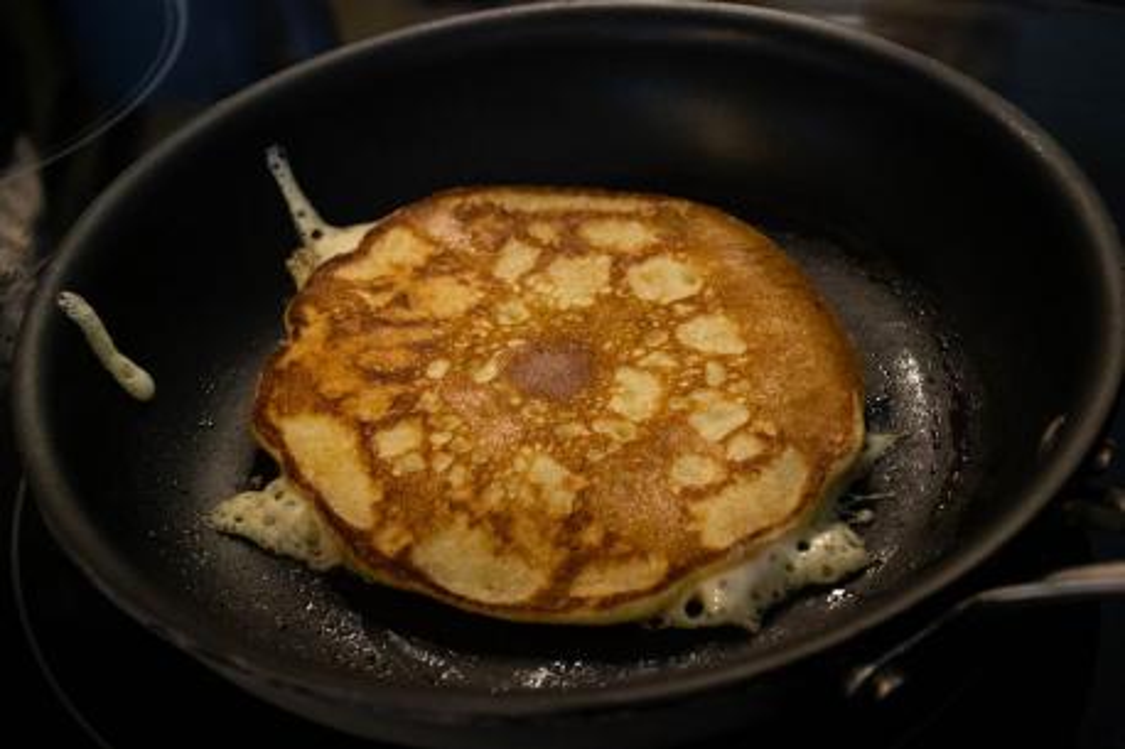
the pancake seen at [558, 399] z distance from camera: 424 millimetres
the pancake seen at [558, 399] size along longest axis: 140 millimetres
